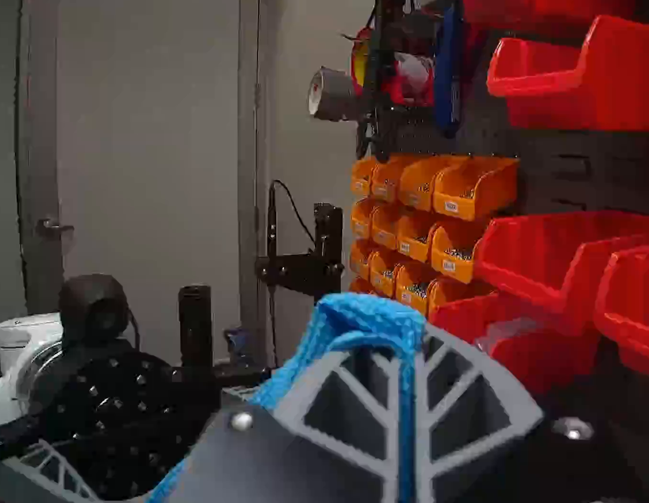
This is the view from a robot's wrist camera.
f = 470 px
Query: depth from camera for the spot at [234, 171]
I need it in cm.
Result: It's 246.5 centimetres away.
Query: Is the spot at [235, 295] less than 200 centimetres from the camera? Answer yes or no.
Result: no
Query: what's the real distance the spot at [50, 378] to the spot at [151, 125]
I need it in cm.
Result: My estimate is 222.4 centimetres.
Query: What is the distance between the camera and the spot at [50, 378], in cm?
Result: Roughly 27.0 centimetres.
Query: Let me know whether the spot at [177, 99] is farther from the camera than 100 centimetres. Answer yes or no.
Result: yes
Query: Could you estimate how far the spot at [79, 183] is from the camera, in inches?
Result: 88.1 inches or so.
